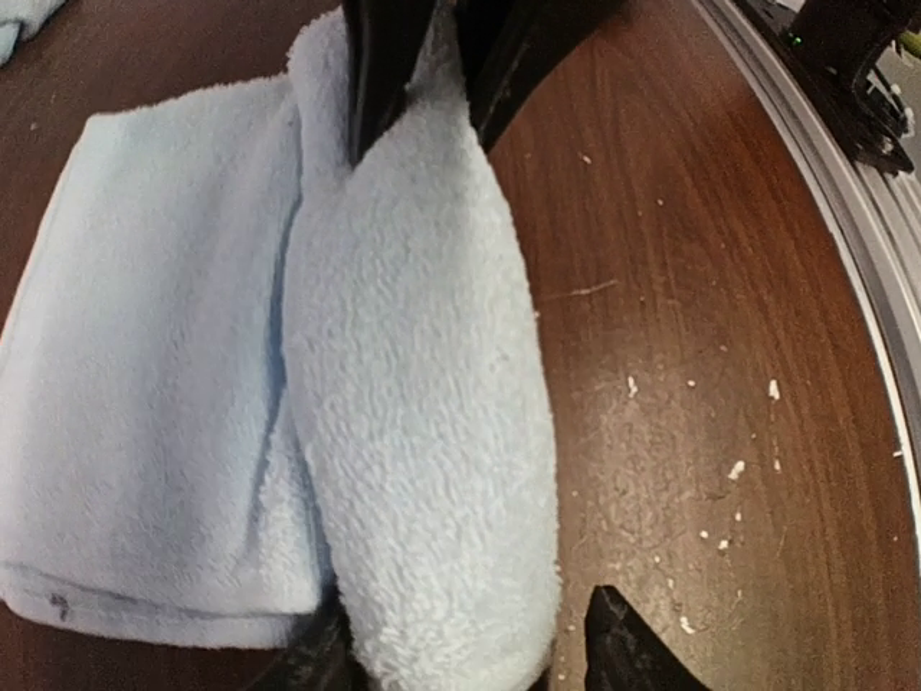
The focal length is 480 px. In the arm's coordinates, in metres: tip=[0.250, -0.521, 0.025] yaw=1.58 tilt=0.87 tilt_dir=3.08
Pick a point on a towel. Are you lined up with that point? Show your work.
Towel: at (274, 387)
Spot straight below the gripper: (478, 611)
Gap right in the image ~ -0.049 m
Gap up in the image ~ 0.048 m
Image right, in the arm's axes = (cos(yaw), sin(yaw)) = (cos(1.58), sin(1.58)) = (-0.009, 1.000)
Image up, in the arm's axes = (-sin(yaw), cos(yaw)) = (-1.000, -0.009)
Move = gap right * image right + gap up * image up = -0.049 * (-0.009, 1.000) + 0.048 * (-1.000, -0.009) = (-0.048, -0.049) m
New position = tip + move = (0.250, -0.521) + (-0.048, -0.049) = (0.202, -0.570) m
Length of the move = sqrt((-0.048)**2 + (-0.049)**2) = 0.069 m
Lined up (within 0.02 m)? 0.069 >= 0.02, so no
